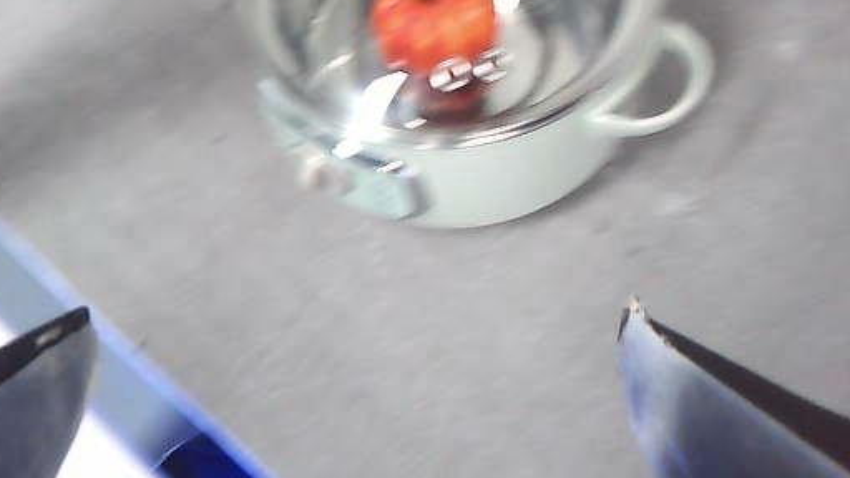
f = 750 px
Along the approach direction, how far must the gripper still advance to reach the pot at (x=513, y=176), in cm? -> Around 27.2 cm
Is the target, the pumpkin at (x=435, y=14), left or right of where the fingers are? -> Right
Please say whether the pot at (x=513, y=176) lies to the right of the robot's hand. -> Yes
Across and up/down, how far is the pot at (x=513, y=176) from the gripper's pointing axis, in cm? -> 8.6 cm to the right, 7.4 cm down
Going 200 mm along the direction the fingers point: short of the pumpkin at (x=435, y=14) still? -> Yes
